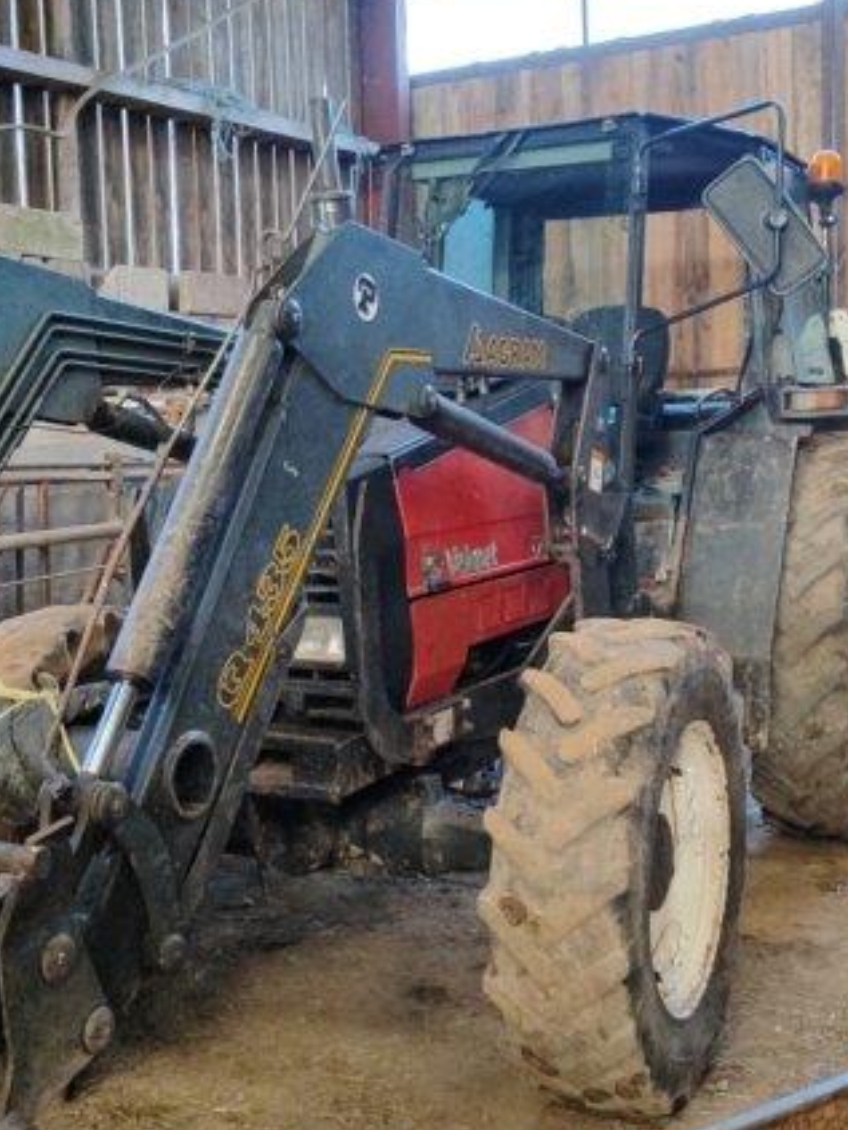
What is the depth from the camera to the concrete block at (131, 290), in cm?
732.0
